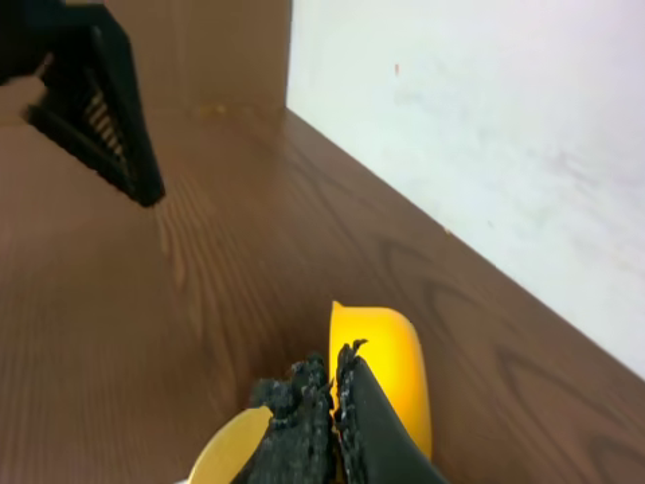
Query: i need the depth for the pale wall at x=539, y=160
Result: about 45.1cm
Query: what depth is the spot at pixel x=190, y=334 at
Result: about 39.1cm
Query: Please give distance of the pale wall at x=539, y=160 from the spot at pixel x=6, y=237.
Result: about 58.4cm
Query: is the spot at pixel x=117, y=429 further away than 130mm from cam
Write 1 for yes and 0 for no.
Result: 1
